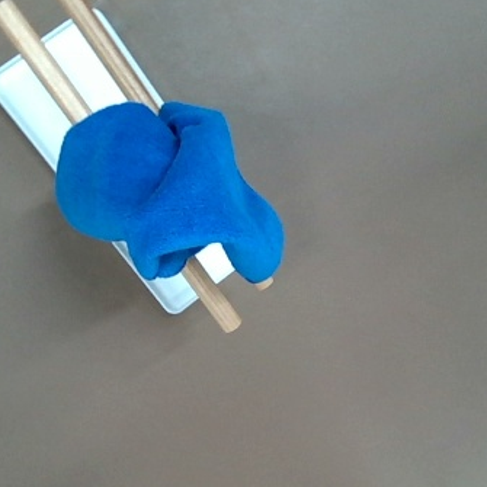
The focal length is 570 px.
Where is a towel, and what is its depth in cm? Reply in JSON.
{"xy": [153, 182], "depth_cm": 30.3}
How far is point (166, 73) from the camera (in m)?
0.468
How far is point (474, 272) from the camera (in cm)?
59.0
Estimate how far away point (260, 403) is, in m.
0.553
